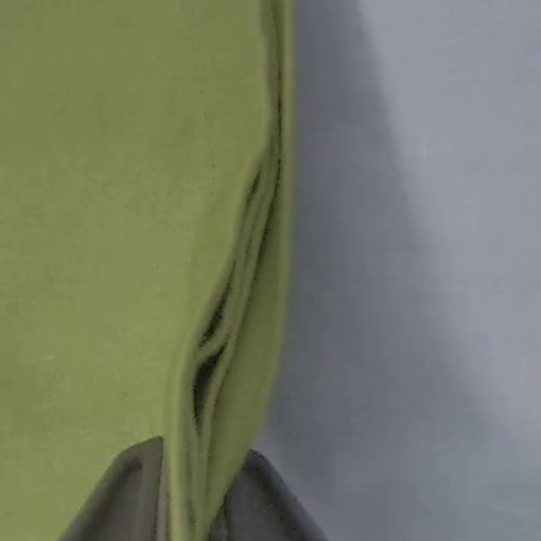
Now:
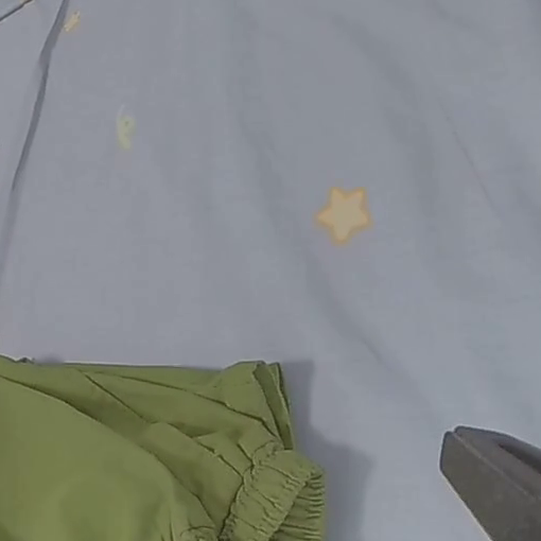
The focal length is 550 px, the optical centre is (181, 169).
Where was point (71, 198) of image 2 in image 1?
out of view
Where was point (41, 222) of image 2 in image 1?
out of view
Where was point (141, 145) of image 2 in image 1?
out of view
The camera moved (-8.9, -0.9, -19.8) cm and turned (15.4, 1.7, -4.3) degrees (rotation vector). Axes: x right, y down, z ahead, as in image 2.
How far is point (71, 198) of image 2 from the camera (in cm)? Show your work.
In image 1: out of view, so can't triangulate
Depth by eye ≈ 47.9 cm
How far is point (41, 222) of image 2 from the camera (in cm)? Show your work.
In image 1: out of view, so can't triangulate
Depth by eye ≈ 48.9 cm
